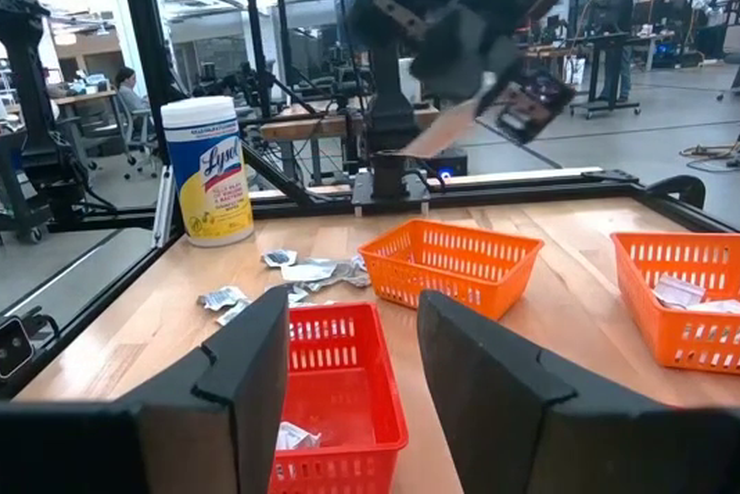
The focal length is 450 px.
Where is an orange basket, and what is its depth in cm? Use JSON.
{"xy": [467, 262], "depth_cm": 54.7}
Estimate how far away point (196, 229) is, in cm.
73.9
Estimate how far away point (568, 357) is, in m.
0.393
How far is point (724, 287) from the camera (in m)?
0.451
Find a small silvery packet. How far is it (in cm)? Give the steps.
Position in the image: (221, 299)
Opposite edges: (202, 306), (241, 291)
Apparent span = √((241 - 202)² + (306 - 291)²) = 42 px
True span ≈ 5.2 cm
Distance from the camera = focal length · true span / apparent span = 450 · 5.2 / 42 = 55.7 cm
